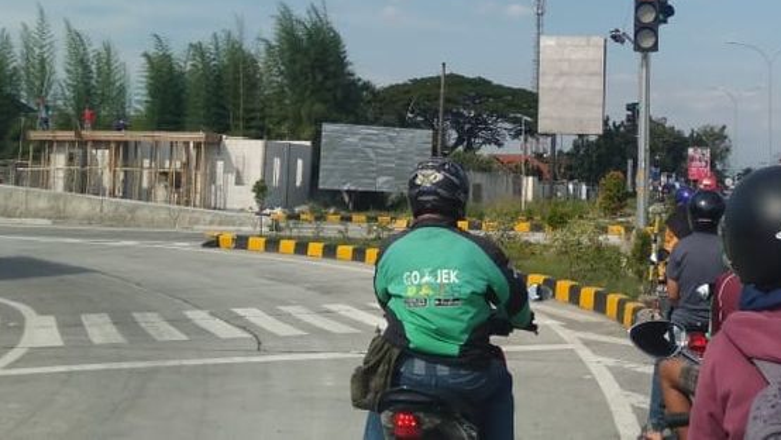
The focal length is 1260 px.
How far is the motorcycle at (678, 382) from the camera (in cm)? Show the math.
Edges: (667, 320), (667, 439)
Actual size ≈ 37.2 cm
Apparent size = 439 − 320 = 119 px
Distance = focal length × actual size ÷ apparent size = 1260 × 37.2 ÷ 119 = 393.9 cm
